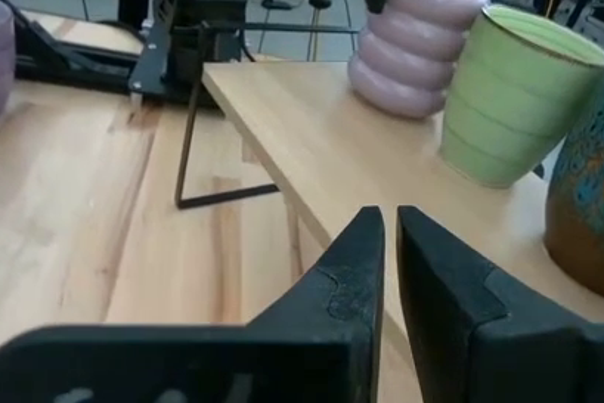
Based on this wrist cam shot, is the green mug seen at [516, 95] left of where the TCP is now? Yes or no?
no
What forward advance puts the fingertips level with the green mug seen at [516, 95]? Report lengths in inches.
approx. 6.9 in
